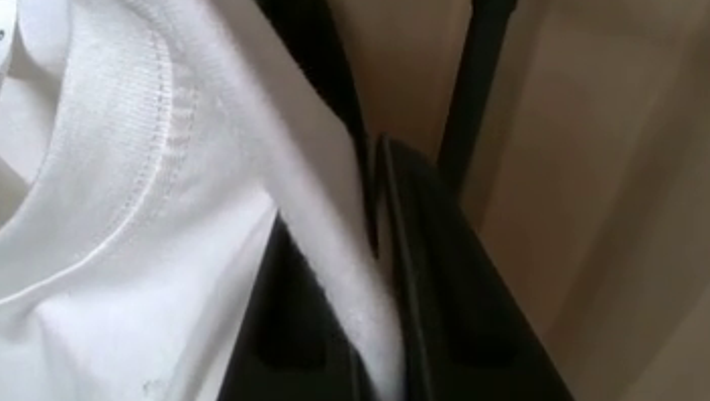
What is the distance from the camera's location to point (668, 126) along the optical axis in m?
0.610

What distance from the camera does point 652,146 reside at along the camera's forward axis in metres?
0.629

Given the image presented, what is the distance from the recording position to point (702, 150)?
24.19 inches

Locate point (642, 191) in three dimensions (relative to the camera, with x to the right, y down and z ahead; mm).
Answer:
(280, -9, 662)

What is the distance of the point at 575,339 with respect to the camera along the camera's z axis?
2.702 feet

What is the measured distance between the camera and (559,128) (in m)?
0.665

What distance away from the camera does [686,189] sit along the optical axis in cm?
64.3

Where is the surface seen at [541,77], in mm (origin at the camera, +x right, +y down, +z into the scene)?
(177, -118, 641)

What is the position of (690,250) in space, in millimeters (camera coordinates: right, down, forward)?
(336, 49, 683)

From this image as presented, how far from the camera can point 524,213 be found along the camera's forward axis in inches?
29.58

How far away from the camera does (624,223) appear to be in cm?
69.4

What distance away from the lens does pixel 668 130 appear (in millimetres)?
612
